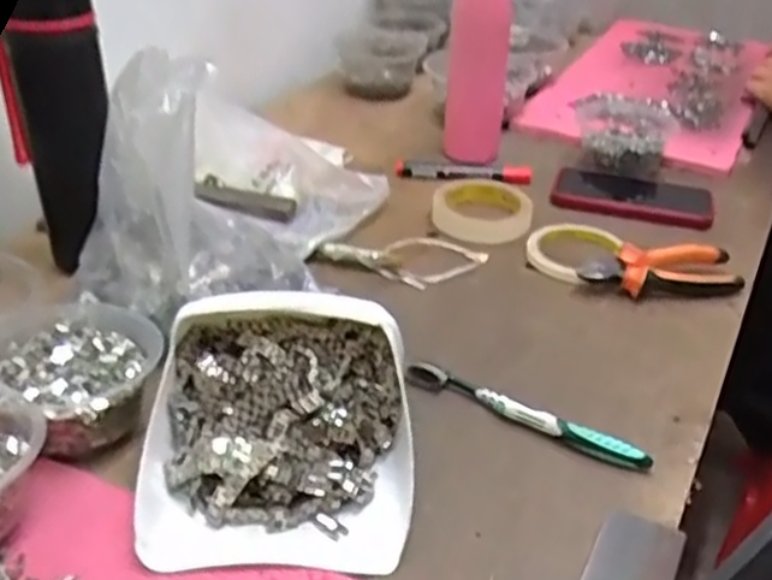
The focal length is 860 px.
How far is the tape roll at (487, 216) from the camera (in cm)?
85.5
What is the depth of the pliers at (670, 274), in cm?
77.0
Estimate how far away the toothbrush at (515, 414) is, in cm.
60.1
